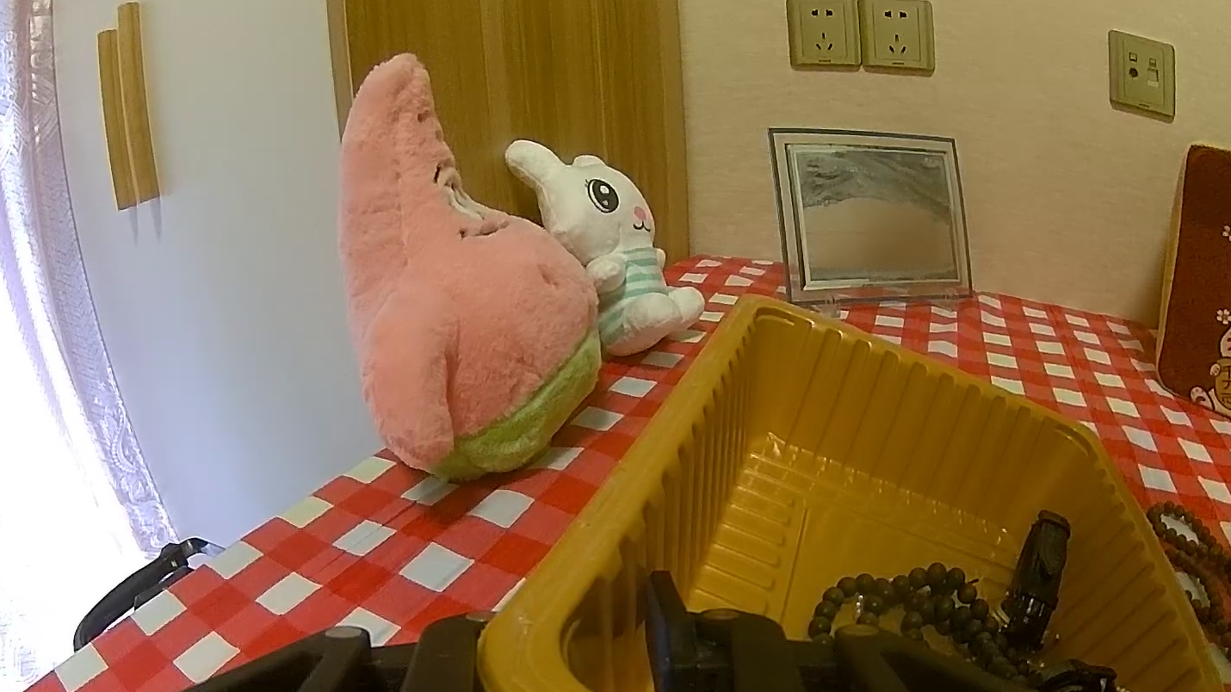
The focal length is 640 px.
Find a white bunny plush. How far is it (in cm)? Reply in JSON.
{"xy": [595, 209], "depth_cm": 45.9}
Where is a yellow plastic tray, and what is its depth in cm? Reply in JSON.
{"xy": [810, 454], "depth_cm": 32.4}
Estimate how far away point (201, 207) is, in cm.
48.6
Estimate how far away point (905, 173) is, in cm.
56.8
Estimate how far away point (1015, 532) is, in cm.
28.5
